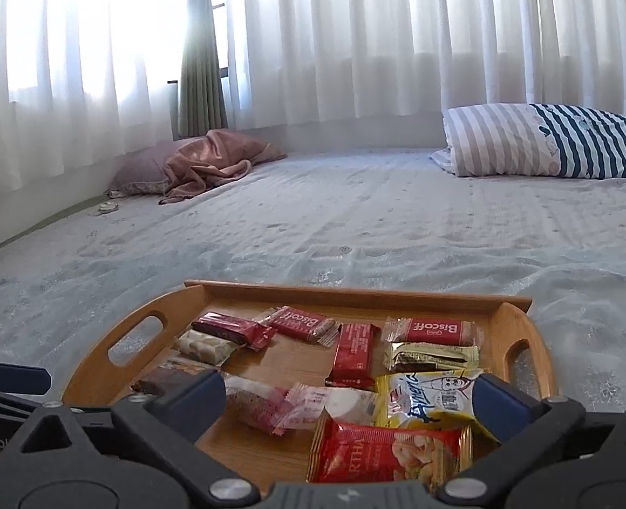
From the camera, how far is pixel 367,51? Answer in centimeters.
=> 151.9 centimeters.
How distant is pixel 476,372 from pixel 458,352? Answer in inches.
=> 1.4 inches.
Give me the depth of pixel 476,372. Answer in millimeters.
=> 260 millimeters.
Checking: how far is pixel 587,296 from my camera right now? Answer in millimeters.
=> 351 millimeters.
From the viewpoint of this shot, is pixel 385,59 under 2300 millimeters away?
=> Yes.
